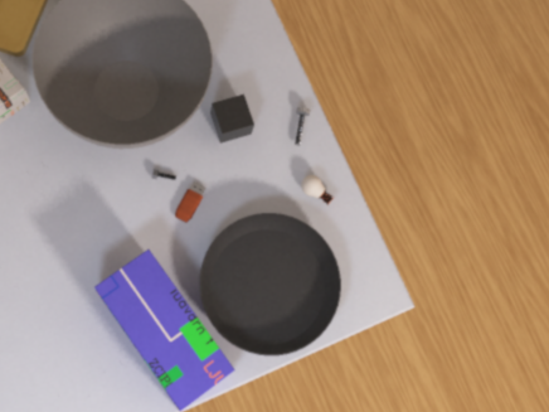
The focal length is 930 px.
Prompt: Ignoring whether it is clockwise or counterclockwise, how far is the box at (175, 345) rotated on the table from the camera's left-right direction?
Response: 53 deg.

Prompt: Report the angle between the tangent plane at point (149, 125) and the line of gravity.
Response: 44 deg.

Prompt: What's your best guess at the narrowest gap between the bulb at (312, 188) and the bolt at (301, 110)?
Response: 3.3cm.

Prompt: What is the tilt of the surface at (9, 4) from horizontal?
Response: 0 deg.

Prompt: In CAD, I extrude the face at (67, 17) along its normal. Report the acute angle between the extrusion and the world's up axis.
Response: 72 deg.

